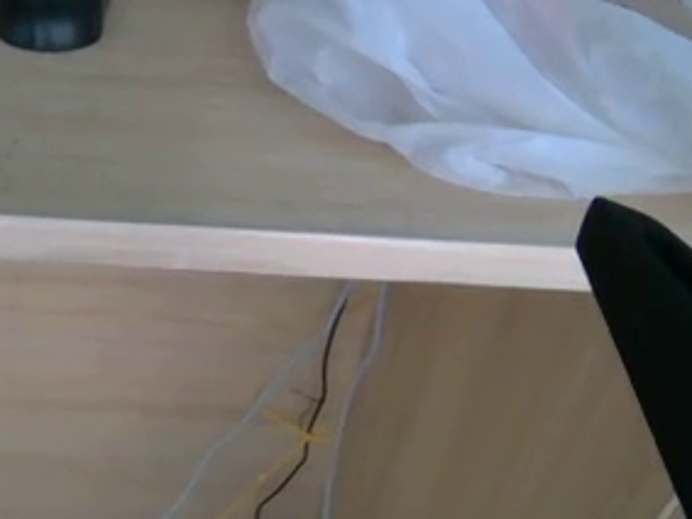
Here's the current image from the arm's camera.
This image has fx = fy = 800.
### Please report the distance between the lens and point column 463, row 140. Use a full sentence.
Seen from the camera, point column 463, row 140 lies at a depth of 30.4 cm.

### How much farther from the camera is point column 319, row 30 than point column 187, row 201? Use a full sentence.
Compared with point column 187, row 201, point column 319, row 30 is farther from the lens by 5.5 cm.

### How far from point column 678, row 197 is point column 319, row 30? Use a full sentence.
A string stretched from point column 319, row 30 to point column 678, row 197 would measure 15.1 cm.

